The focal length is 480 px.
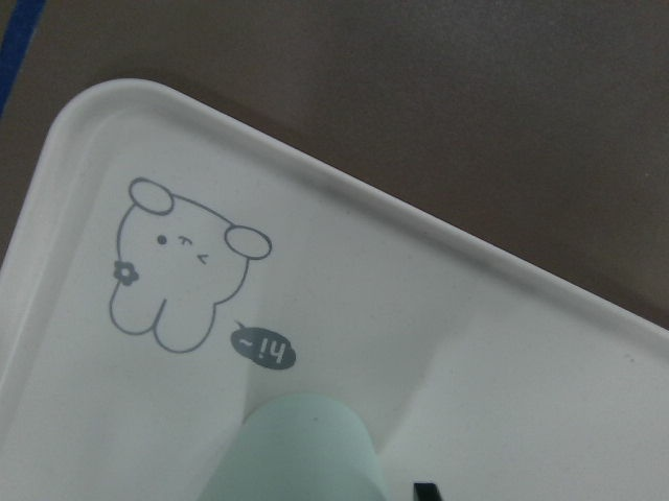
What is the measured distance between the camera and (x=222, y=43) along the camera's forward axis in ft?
0.591

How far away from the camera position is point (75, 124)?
17.8 cm

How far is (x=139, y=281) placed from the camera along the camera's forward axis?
0.642 ft

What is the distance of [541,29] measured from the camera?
17.7cm

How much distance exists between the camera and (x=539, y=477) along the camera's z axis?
212 millimetres

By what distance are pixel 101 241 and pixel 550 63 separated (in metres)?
0.186

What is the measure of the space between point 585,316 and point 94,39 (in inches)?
8.67

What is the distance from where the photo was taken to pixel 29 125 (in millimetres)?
187

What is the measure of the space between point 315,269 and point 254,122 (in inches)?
2.44

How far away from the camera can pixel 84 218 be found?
0.624 ft

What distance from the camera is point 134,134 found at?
0.602ft

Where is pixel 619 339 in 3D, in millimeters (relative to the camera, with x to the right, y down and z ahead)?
(117, 37, 198)

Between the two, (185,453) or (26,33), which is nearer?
(26,33)

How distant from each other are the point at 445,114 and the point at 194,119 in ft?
0.310

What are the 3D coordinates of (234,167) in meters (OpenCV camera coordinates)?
(-0.039, -0.031, 0.186)

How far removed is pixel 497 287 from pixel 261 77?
12.3cm

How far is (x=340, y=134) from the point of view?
186 mm

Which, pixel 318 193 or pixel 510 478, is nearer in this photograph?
pixel 318 193

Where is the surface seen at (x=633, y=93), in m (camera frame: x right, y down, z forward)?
(0.113, -0.059, 0.181)

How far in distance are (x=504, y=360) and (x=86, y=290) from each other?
0.573ft
